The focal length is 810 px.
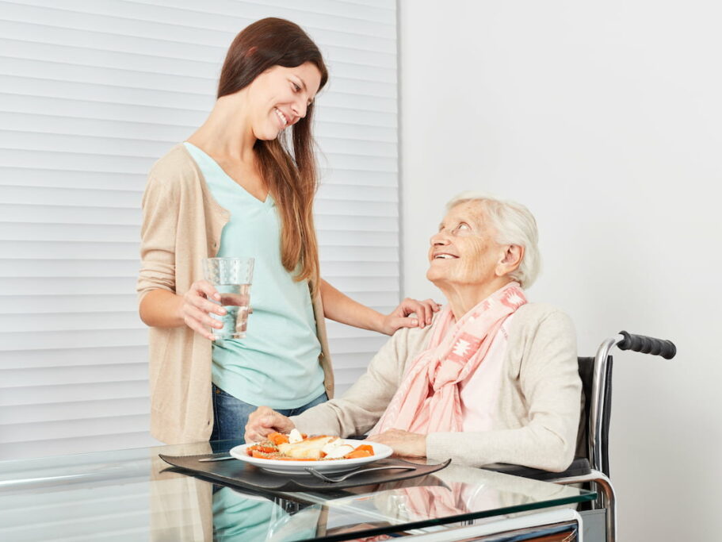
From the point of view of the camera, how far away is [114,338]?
2.67m

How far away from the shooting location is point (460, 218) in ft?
6.55

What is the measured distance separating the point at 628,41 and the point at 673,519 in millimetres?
1297

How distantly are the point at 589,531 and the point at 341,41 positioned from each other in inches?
87.6

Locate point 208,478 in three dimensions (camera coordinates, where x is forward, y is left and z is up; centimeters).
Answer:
(120, 22, -30)

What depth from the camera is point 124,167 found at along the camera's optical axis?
2.69 meters

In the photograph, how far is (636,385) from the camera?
2.19 m

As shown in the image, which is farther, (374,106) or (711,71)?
(374,106)

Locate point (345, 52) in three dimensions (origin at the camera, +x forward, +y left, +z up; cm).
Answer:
(313, 6, 84)

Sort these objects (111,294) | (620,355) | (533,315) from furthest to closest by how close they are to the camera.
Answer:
(111,294) → (620,355) → (533,315)

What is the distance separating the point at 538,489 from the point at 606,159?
1.50 metres

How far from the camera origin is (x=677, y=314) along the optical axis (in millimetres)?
2084

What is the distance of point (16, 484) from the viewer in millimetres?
1252

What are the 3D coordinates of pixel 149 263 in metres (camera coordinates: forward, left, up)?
(1.81, 0.47, 0.02)

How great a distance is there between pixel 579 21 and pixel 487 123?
1.64 ft

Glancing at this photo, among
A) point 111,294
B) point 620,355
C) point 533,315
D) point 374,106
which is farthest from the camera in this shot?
point 374,106

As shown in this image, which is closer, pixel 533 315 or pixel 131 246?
pixel 533 315

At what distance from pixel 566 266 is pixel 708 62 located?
0.71 metres

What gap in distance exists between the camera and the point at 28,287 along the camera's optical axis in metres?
2.55

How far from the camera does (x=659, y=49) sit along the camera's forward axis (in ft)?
7.11

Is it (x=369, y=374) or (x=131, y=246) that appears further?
(x=131, y=246)

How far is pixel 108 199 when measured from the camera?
2.67 m

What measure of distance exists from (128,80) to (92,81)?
0.12 m
